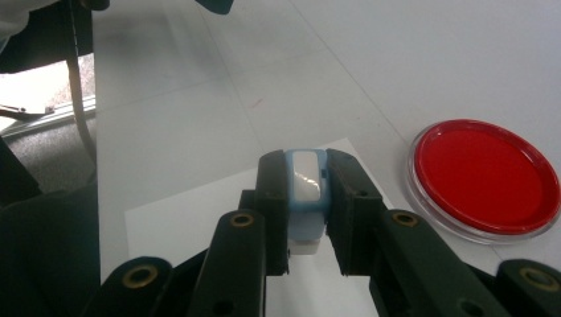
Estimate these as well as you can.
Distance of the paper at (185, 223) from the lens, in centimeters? 16.7 cm
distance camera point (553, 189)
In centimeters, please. 15.6 cm
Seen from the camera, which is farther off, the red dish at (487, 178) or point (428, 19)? Point (428, 19)
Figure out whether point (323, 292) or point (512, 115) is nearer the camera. Point (323, 292)
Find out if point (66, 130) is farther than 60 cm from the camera Yes
